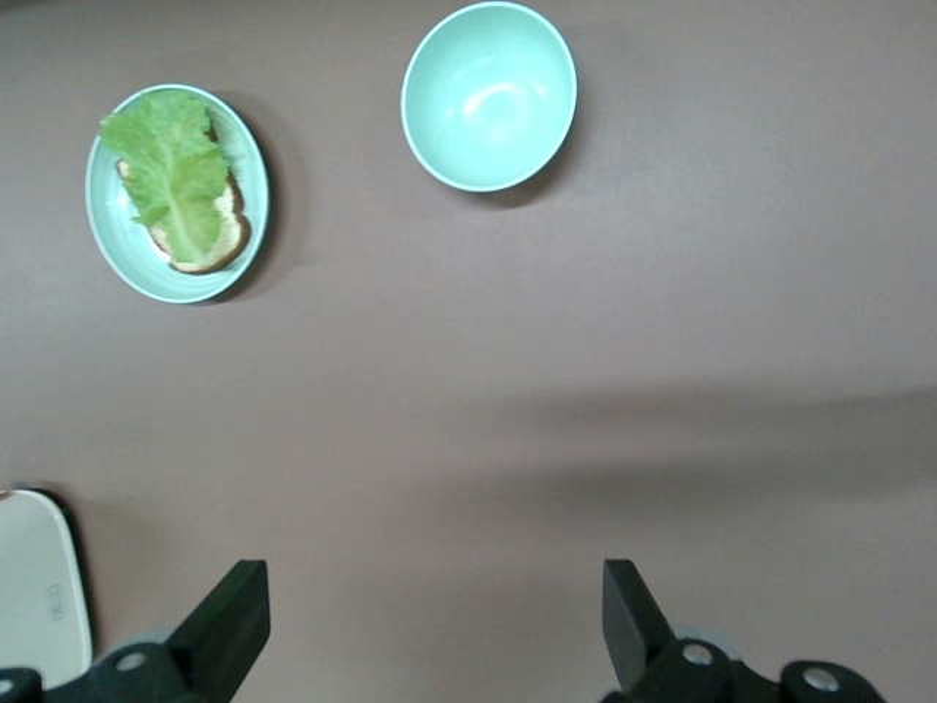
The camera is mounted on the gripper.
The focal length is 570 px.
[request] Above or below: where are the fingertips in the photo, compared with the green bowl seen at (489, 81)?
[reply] below
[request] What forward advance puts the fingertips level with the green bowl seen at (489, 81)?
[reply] 31 cm
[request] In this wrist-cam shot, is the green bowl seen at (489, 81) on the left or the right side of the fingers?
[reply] right
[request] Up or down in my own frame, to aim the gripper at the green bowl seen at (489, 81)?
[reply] up
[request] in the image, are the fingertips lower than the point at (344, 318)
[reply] yes
